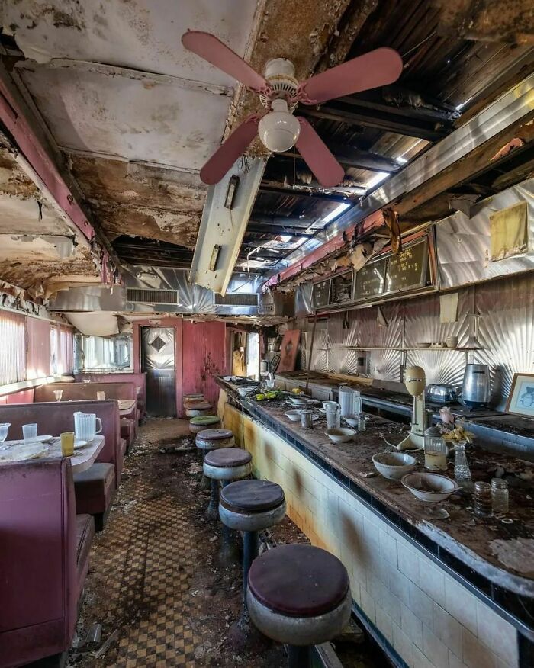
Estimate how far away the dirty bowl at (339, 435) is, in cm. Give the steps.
Opposite edges: (325, 434), (356, 433)
Real size ≈ 22.4 cm
Size in pixels = √((356 − 325)² + (434 − 433)²) = 31 px
Focal length ≈ 330 px
Distance from the camera = focal length × real size / size in pixels = 330 × 22.4 / 31 = 238.5 cm
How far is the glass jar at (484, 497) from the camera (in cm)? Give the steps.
Opposite edges: (482, 481), (483, 517)
Real size ≈ 14.4 cm
Size in pixels = √((483 − 482)² + (517 − 481)²) = 36 px
Distance from the camera = focal length × real size / size in pixels = 330 × 14.4 / 36 = 132.0 cm
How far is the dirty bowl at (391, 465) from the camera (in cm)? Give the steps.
Opposite edges: (372, 461), (416, 463)
Real size ≈ 23.2 cm
Size in pixels = √((416 − 372)² + (463 − 461)²) = 44 px
Distance from the camera = focal length × real size / size in pixels = 330 × 23.2 / 44 = 174.0 cm
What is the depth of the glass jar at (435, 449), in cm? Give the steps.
Opposite edges: (435, 426), (435, 471)
Real size ≈ 24.7 cm
Size in pixels = 471 − 426 = 45 px
Distance from the camera = focal length × real size / size in pixels = 330 × 24.7 / 45 = 181.1 cm
